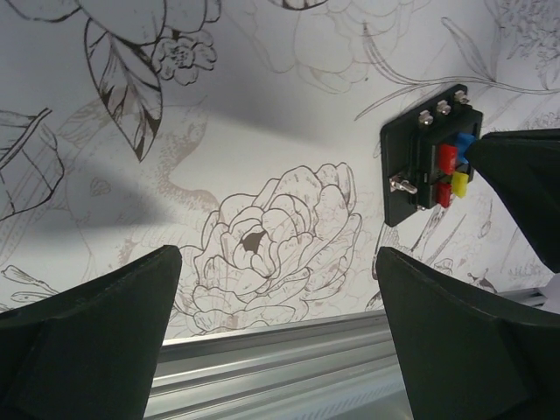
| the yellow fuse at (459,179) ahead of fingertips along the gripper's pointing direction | 81 millimetres |
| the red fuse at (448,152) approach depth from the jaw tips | 77 millimetres |
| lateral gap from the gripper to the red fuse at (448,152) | Right 108 millimetres |
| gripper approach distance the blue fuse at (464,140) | 86 millimetres |
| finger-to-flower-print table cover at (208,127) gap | 61 millimetres |
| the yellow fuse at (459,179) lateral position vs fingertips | Right 127 millimetres |
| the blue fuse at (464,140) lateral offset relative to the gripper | Right 120 millimetres |
